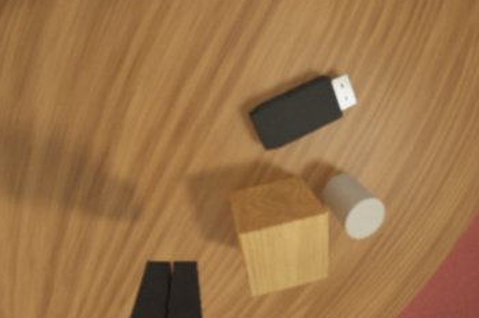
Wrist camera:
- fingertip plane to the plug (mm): 36
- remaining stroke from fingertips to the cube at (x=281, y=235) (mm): 8
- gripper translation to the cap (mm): right by 77, up by 21, forward by 18
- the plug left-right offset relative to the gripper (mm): right by 53
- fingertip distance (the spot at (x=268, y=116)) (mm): 76
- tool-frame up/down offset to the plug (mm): up by 58
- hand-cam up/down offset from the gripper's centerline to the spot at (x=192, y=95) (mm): up by 62
